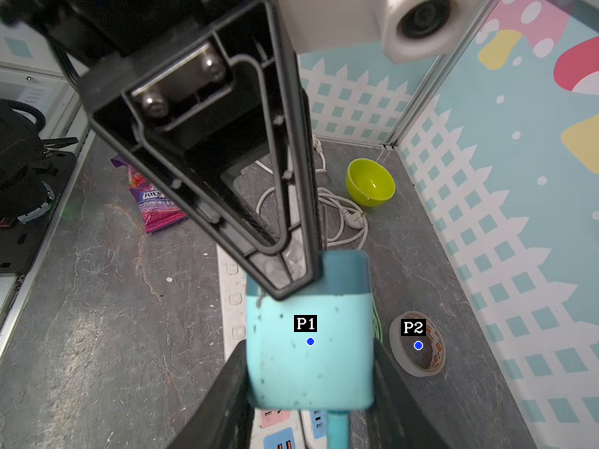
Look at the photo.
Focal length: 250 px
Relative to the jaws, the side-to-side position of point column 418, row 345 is 183 millimeters right.
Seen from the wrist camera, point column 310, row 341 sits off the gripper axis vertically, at 18 millimeters up.
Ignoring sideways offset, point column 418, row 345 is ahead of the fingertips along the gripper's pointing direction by 234 millimeters.
